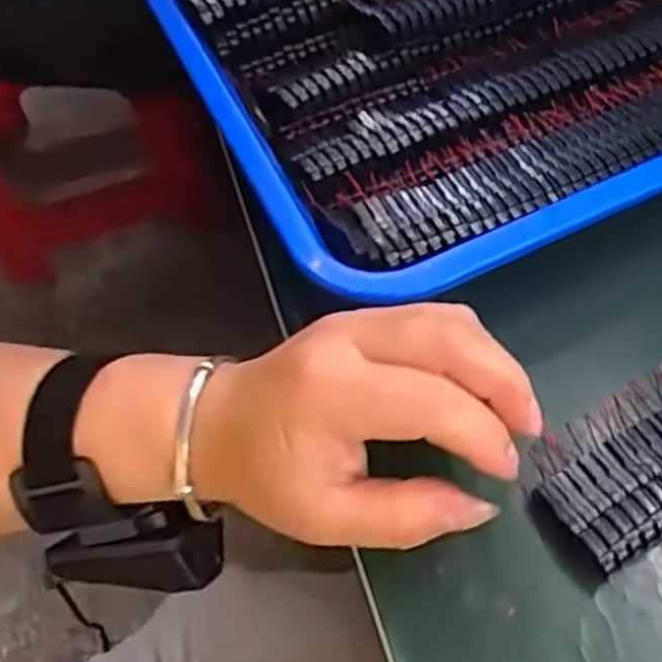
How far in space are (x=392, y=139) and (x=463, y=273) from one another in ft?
0.273

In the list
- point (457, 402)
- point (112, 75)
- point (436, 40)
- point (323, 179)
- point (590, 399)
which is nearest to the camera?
point (457, 402)

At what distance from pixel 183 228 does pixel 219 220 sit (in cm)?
6.8

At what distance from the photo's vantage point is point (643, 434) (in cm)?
30.1

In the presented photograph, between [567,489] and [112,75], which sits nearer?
[567,489]

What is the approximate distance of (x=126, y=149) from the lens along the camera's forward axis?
1.587 metres

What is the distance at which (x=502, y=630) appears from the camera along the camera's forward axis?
0.924ft

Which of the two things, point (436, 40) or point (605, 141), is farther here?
point (436, 40)

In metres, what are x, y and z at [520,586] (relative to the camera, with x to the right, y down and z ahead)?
(0.068, 0.091, 0.287)

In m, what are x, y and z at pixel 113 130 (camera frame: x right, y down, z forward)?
(-0.410, -0.386, 1.576)

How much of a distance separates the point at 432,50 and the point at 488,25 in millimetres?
33

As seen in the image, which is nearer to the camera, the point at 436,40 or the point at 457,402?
the point at 457,402

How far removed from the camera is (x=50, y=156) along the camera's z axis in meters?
1.618

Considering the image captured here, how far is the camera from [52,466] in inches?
12.42

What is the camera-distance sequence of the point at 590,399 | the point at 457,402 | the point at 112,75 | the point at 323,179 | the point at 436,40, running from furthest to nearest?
the point at 112,75
the point at 436,40
the point at 323,179
the point at 590,399
the point at 457,402

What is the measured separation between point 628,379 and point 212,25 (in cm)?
26.9

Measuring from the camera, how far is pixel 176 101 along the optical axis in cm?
150.1

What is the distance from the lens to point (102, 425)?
32.0 cm

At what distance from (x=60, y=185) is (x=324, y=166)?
1.343 metres

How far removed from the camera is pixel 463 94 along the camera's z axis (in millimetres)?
376

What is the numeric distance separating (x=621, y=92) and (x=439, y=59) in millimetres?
95

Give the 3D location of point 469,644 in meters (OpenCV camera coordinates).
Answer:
(0.048, 0.107, 0.281)

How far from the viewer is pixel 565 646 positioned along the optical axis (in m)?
0.275
